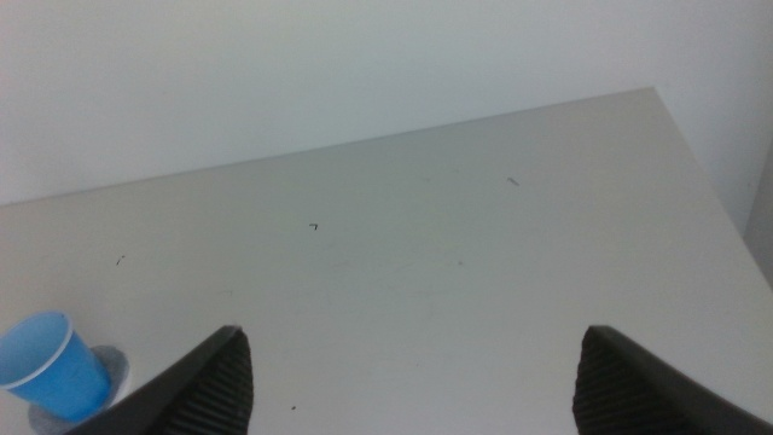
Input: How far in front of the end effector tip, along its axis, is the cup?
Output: 0.241 meters
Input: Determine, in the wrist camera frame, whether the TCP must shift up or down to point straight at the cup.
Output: down
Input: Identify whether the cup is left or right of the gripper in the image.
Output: left
